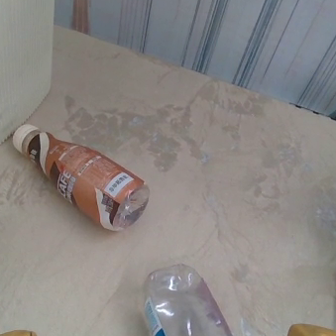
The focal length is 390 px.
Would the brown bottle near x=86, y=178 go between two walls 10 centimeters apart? yes
